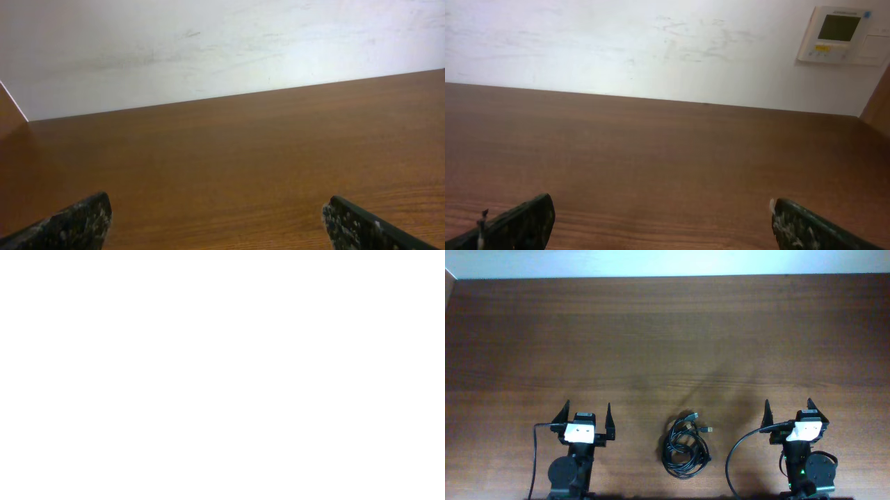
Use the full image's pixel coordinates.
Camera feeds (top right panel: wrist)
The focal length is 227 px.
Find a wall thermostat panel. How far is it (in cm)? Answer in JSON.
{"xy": [841, 35], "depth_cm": 54.0}
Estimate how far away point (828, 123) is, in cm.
59.0
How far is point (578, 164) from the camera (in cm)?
36.9
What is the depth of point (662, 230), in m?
0.28
